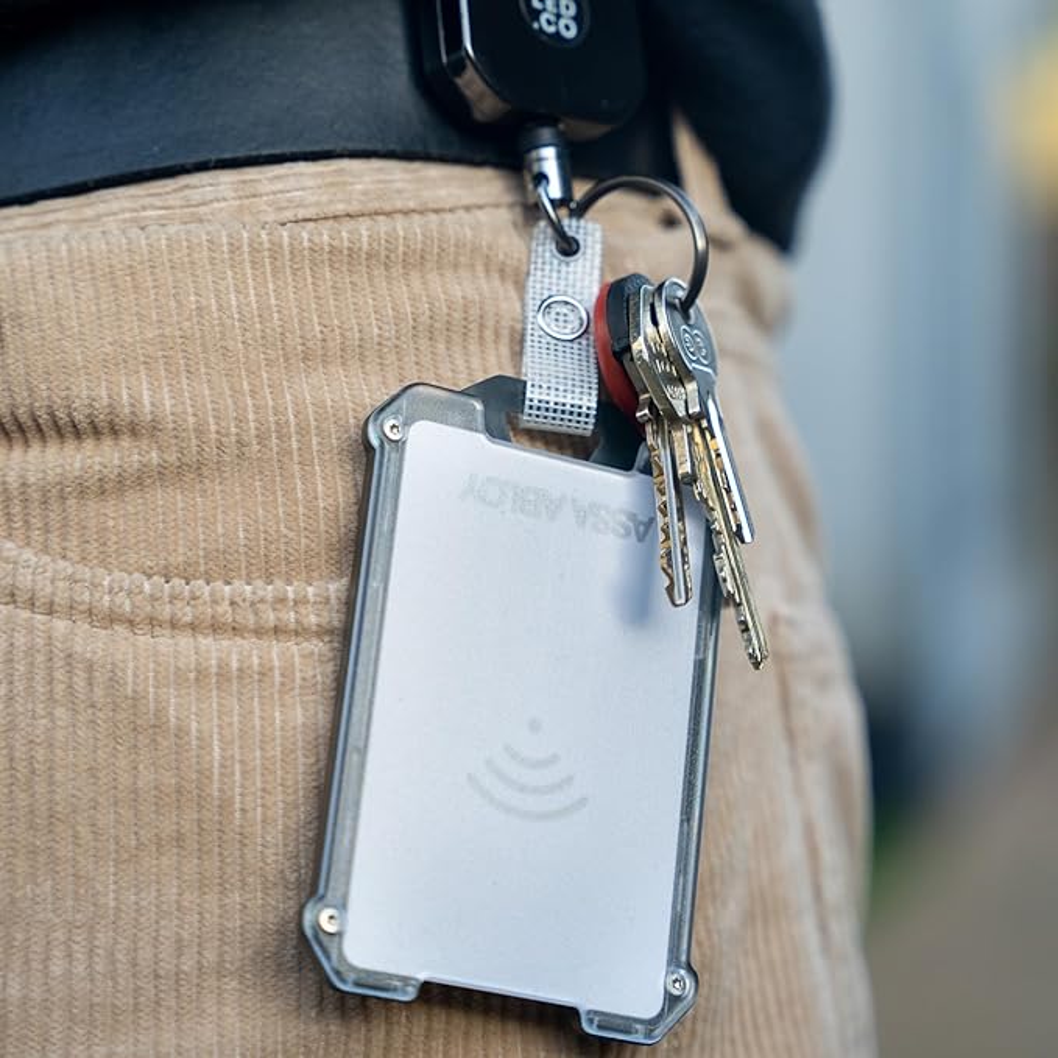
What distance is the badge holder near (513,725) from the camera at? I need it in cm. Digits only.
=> 31.3
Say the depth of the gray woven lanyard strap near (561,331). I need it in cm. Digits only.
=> 33.3
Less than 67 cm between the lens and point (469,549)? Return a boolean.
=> True
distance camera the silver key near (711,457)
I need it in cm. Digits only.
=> 32.8
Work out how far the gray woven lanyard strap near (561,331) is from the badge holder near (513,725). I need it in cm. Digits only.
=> 6.4
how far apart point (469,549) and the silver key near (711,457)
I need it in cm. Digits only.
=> 4.2
